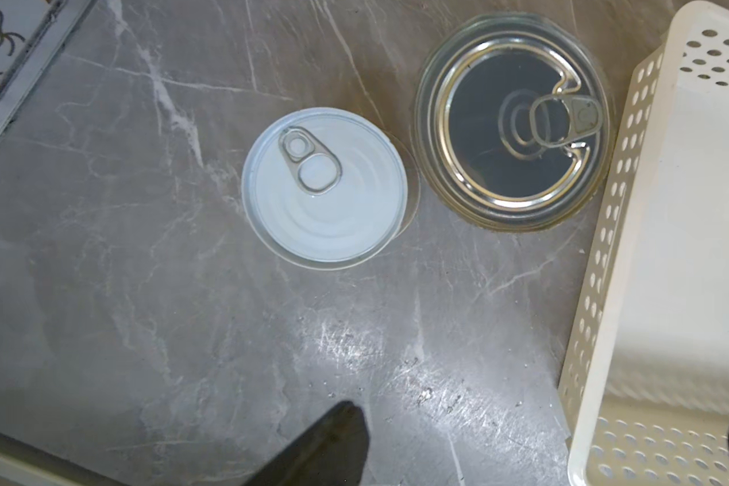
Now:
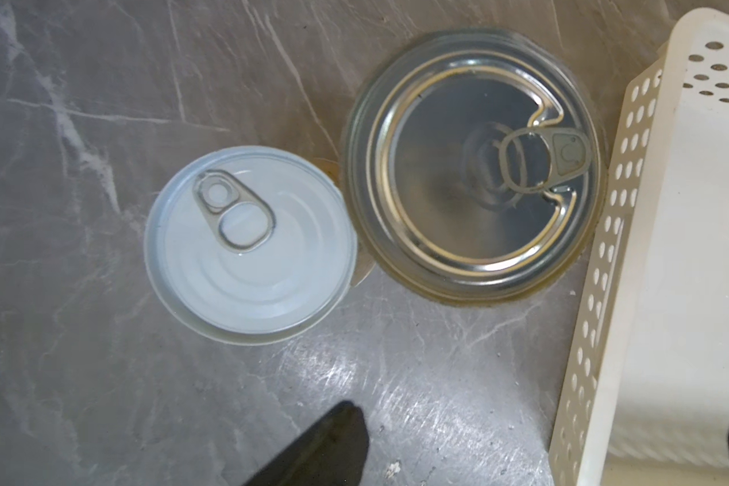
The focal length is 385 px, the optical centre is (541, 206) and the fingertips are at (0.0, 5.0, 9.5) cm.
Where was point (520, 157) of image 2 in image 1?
[545, 118]
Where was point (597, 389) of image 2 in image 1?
[598, 336]
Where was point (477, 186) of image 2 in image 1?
[511, 140]
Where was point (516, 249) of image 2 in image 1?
[540, 191]
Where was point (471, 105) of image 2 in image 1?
[508, 75]
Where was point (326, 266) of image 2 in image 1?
[381, 209]
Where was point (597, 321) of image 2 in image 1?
[602, 272]
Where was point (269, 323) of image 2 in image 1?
[335, 253]
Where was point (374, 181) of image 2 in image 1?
[433, 132]
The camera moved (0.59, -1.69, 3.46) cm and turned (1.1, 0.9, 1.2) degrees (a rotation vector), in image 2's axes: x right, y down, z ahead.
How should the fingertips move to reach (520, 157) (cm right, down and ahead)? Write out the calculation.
In image 1: (545, 118)
Lens distortion: small, but non-square pixels can throw off triangulation
Estimated depth ~ 13.1 cm
Right of the camera = (x - centre x) * depth / focal length = (520 - 541) * 13.1 / 385 = -0.7 cm
Down from the camera = (y - centre y) * depth / focal length = (157 - 206) * 13.1 / 385 = -1.7 cm
From the fingertips = (right, down, depth) - fingertips = (-0.7, -1.7, 13.1) - (0.0, 5.0, 9.5) = (-0.7, -6.7, 3.6) cm
Is that point where the fingertips would close? no
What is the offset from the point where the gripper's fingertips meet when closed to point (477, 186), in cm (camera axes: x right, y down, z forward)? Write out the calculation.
In image 1: (511, 140)
Lens distortion: small, but non-square pixels can throw off triangulation
Estimated depth ~ 12.9 cm
Right of the camera = (x - centre x) * depth / focal length = (477 - 541) * 12.9 / 385 = -2.1 cm
Down from the camera = (y - centre y) * depth / focal length = (186 - 206) * 12.9 / 385 = -0.7 cm
From the fingertips = (right, down, depth) - fingertips = (-2.1, -0.7, 12.9) - (0.0, 5.0, 9.5) = (-2.1, -5.7, 3.4) cm
Is that point where the fingertips would close? no
